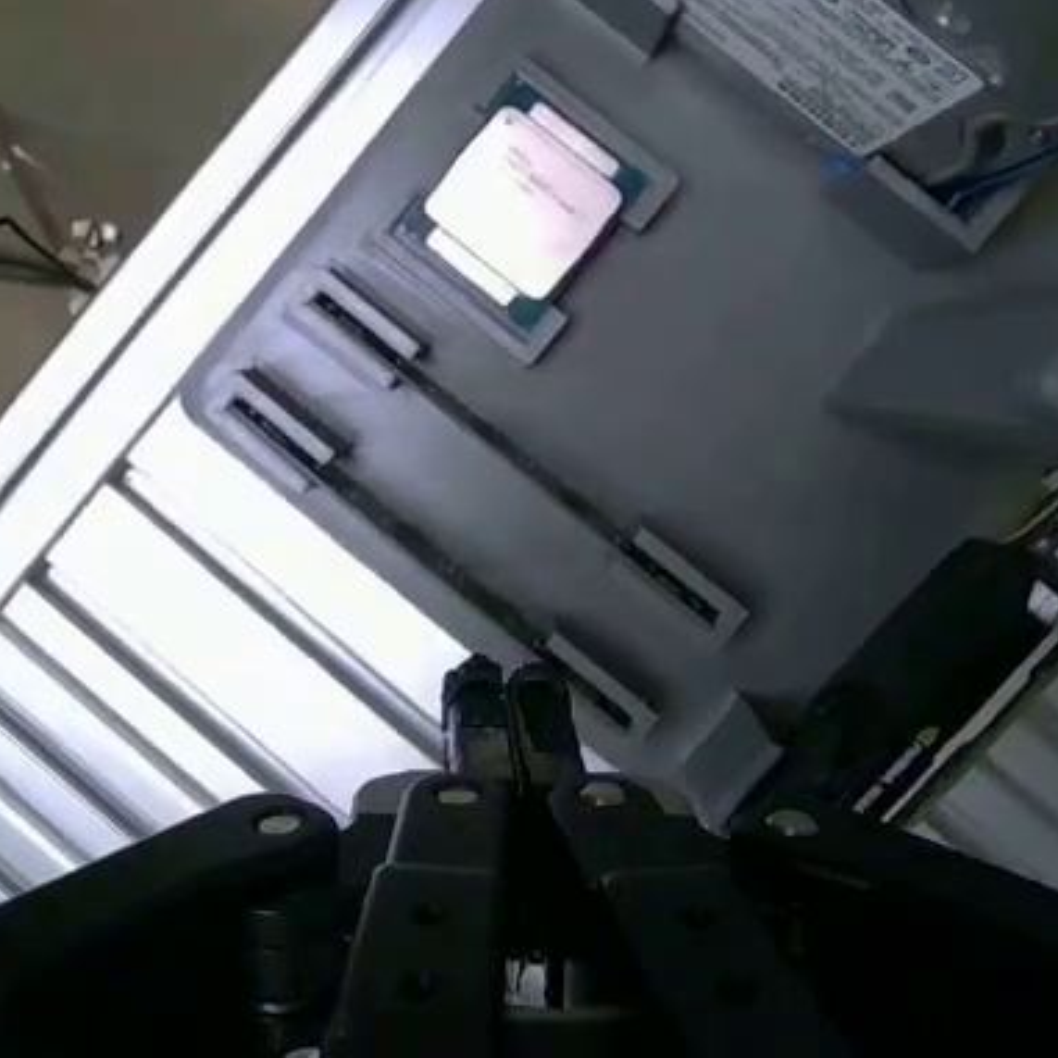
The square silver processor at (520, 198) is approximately 4.2 centimeters in width.
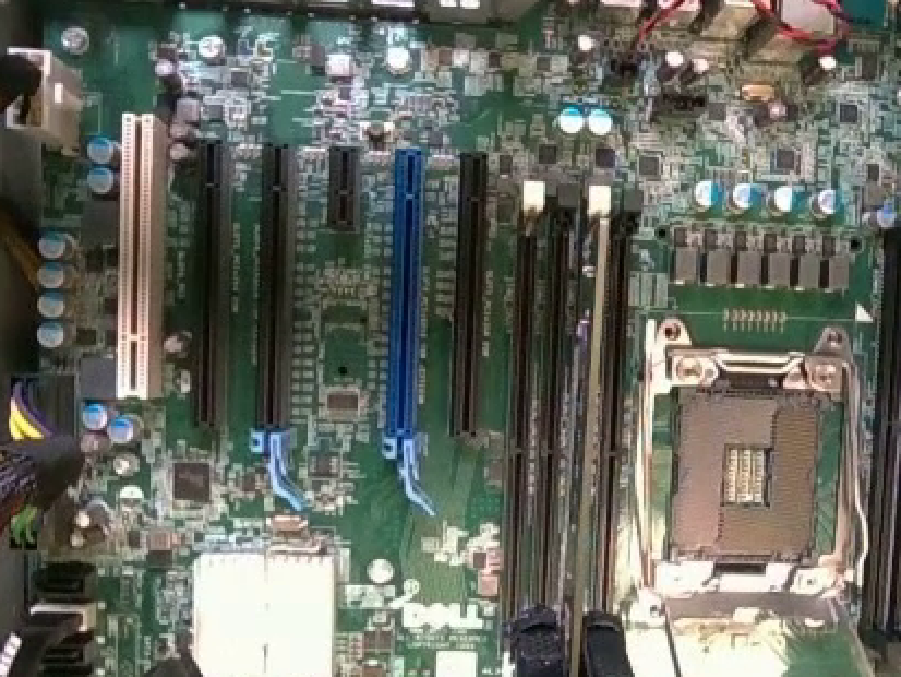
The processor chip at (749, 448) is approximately 4.8 centimeters in width.
